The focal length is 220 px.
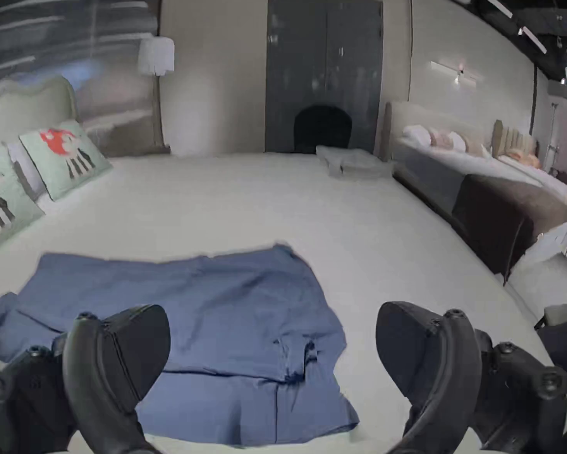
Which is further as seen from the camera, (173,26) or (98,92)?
(173,26)

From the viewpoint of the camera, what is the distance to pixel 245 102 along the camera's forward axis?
2.300 metres

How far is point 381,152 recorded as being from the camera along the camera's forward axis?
265.3 cm

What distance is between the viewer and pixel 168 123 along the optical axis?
232.8cm

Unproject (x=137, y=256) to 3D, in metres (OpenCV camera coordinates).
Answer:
(-0.313, 0.072, 0.406)

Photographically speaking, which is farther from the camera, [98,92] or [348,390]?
[98,92]

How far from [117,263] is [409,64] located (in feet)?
11.096

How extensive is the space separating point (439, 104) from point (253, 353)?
3.548 m

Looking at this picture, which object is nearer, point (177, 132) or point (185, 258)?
point (185, 258)

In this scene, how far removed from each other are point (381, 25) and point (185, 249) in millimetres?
3185

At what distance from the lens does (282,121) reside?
2.466 meters

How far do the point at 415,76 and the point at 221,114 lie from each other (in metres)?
2.612

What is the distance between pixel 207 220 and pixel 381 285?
1.436 ft

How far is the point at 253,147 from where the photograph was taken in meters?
2.614

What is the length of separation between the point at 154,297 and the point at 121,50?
2.421 metres

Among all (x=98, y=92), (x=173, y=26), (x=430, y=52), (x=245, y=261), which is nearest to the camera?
(x=245, y=261)

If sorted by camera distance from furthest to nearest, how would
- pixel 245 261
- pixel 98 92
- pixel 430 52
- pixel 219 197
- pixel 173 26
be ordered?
pixel 430 52
pixel 173 26
pixel 98 92
pixel 219 197
pixel 245 261

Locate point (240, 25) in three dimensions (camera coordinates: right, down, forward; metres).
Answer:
(-0.486, -2.291, 1.776)

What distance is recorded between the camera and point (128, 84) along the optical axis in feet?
5.049

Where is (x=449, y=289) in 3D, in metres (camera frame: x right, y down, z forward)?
(0.335, 0.137, 0.358)

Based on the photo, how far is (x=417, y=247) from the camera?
0.479 meters

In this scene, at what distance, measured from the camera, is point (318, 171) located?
3.005 feet

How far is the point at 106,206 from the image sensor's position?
0.580 m
